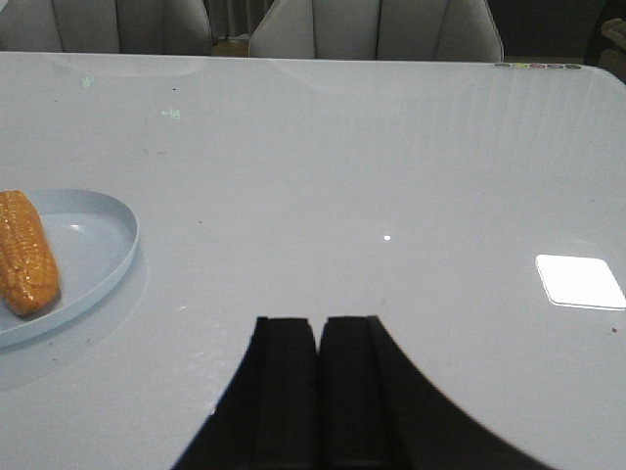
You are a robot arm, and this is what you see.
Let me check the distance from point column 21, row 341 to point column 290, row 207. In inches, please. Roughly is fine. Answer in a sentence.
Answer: The distance of point column 21, row 341 from point column 290, row 207 is about 9 inches.
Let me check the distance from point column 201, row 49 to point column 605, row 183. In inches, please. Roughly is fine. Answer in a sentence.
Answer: The distance of point column 201, row 49 from point column 605, row 183 is about 33 inches.
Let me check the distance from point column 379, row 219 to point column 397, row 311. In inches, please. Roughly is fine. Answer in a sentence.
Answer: The distance of point column 379, row 219 from point column 397, row 311 is about 5 inches.
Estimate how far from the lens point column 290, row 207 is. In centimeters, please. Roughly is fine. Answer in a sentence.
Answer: Along the camera's viewing axis, point column 290, row 207 is 45 centimeters out.
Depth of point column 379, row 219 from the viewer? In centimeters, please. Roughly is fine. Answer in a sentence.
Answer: The z-distance from the camera to point column 379, row 219 is 43 centimeters.
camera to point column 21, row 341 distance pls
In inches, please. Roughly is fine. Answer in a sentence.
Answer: From the viewpoint of this photo, point column 21, row 341 is 12 inches away.
